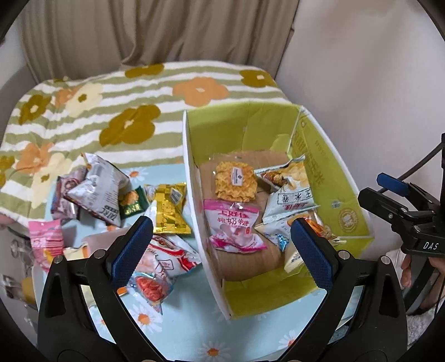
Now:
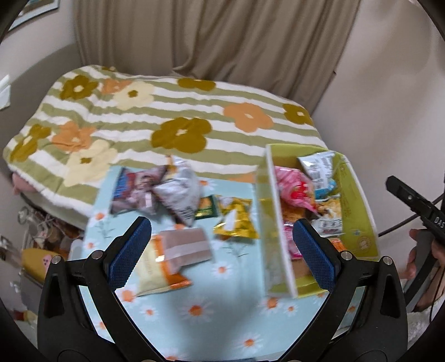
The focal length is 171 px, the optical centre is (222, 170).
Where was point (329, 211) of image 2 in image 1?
[288, 180]
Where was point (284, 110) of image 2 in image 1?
[241, 77]
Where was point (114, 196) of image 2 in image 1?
[51, 208]
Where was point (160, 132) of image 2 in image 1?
[108, 129]
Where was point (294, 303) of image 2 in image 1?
hidden
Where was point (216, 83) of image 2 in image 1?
[164, 64]
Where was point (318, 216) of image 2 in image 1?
[277, 188]
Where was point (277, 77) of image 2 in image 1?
[230, 45]
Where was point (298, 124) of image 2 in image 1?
[258, 88]
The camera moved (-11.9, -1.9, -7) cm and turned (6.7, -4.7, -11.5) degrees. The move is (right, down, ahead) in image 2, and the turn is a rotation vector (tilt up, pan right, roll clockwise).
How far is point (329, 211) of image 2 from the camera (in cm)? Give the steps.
Same point in image 1: (288, 180)
Lens distortion: too large to triangulate
Estimated depth ≈ 32.8 cm
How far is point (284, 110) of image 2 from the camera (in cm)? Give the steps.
Same point in image 1: (241, 77)
Lens distortion: too large to triangulate
Estimated depth ≈ 105.9 cm
